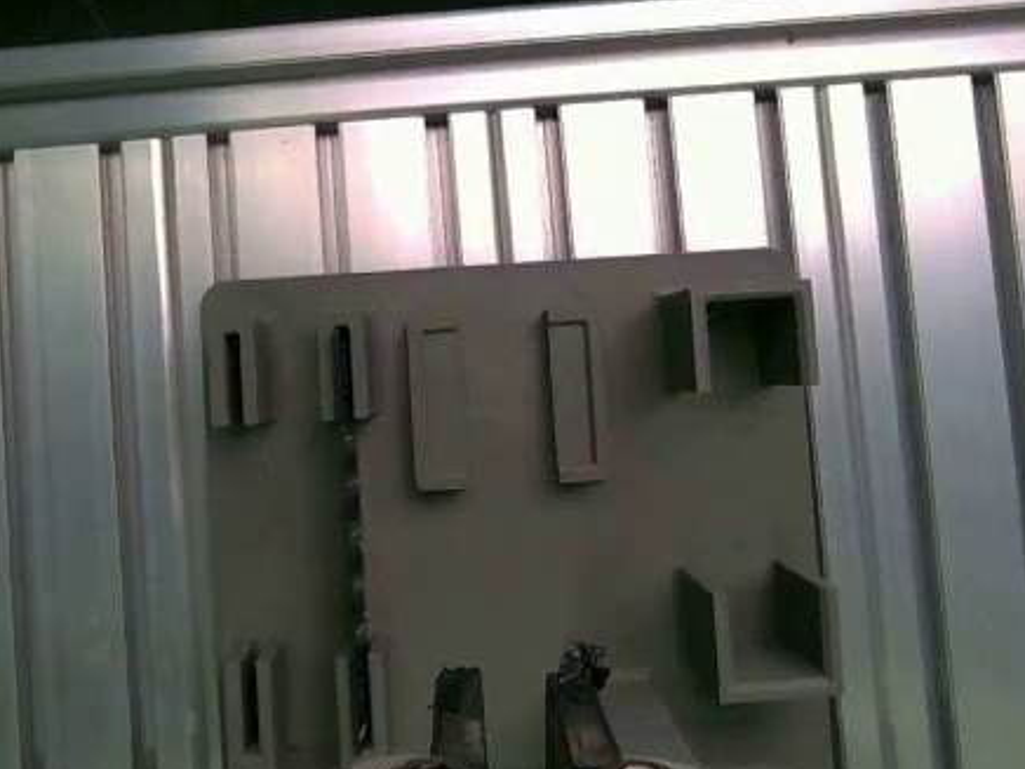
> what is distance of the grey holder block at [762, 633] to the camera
~0.314 m
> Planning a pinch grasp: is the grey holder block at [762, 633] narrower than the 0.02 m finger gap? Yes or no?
no
